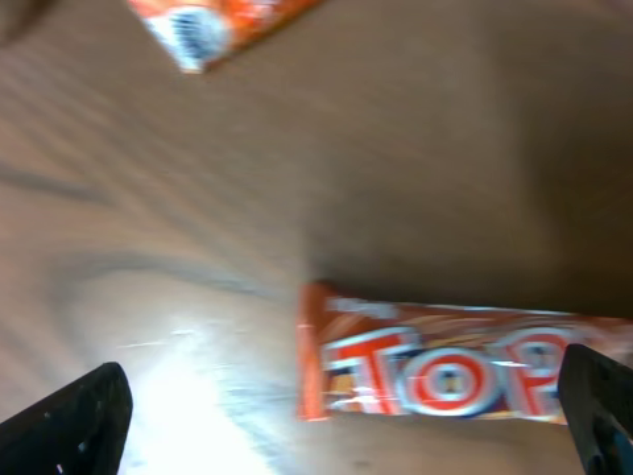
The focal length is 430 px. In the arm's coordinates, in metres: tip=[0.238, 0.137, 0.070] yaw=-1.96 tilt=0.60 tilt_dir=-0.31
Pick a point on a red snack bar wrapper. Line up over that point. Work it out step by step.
Red snack bar wrapper: at (397, 358)
Spot straight below the gripper: (343, 359)
Gap right in the picture ≈ 0.019 m
Gap up in the picture ≈ 0.001 m
Picture right, in the arm's axes = (cos(yaw), sin(yaw)) = (cos(-1.96), sin(-1.96)) = (-0.379, -0.925)
Picture up, in the arm's axes = (-sin(yaw), cos(yaw)) = (0.925, -0.379)
Move = gap right * picture right + gap up * picture up = 0.019 * (-0.379, -0.925) + 0.001 * (0.925, -0.379) = (-0.006, -0.018) m
Goal = tip + move = (0.238, 0.137) + (-0.006, -0.018) = (0.232, 0.119) m
Distance to move = sqrt((-0.006)^2 + (-0.018)^2) = 0.019 m
Lined up before the move (within 0.02 m)? 0.019 < 0.02, so yes
